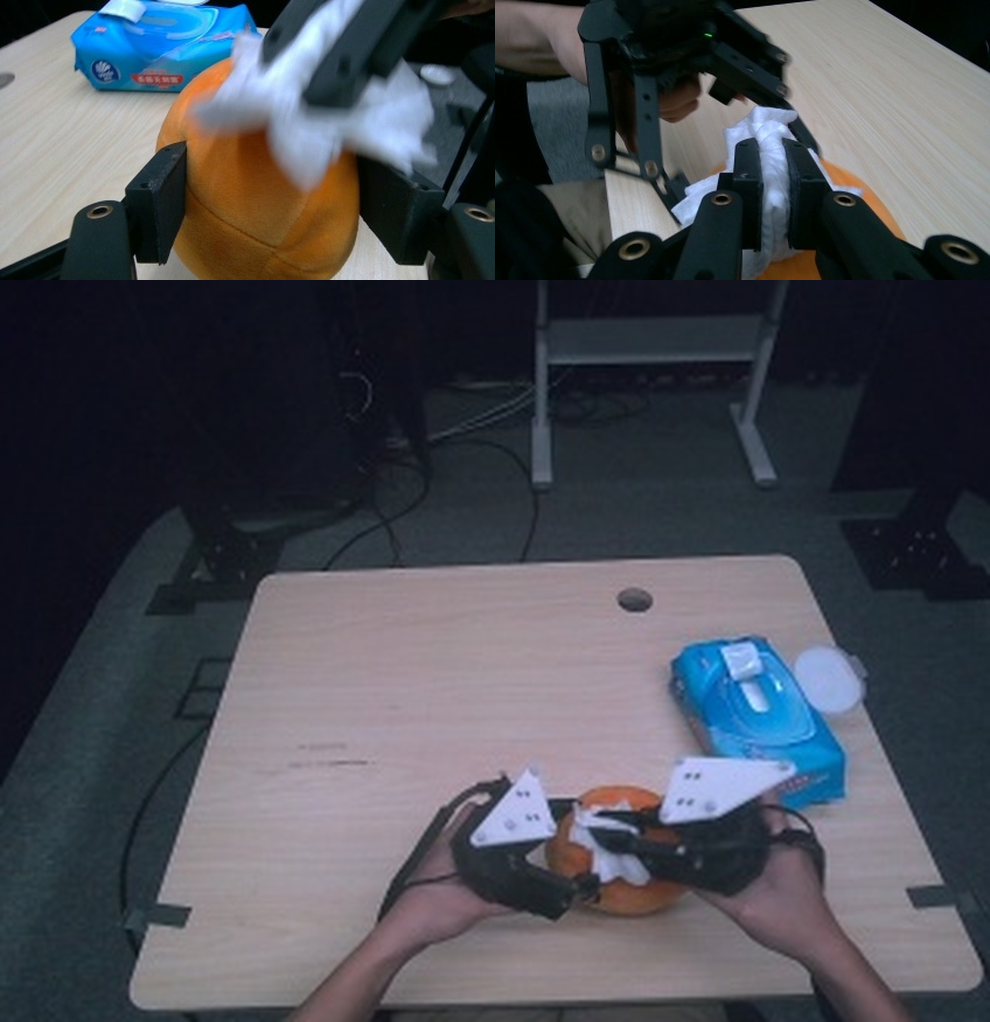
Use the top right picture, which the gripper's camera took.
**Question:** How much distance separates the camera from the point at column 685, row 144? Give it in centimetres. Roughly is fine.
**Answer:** 29 cm

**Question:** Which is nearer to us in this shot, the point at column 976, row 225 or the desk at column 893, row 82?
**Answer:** The point at column 976, row 225

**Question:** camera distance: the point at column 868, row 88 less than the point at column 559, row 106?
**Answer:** Yep

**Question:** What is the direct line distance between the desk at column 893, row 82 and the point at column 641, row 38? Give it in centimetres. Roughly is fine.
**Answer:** 39 cm

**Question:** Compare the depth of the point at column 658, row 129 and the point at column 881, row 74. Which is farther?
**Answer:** The point at column 881, row 74

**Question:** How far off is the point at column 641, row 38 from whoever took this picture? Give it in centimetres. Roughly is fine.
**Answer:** 13 cm

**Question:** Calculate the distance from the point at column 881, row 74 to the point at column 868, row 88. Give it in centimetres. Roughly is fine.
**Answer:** 5 cm

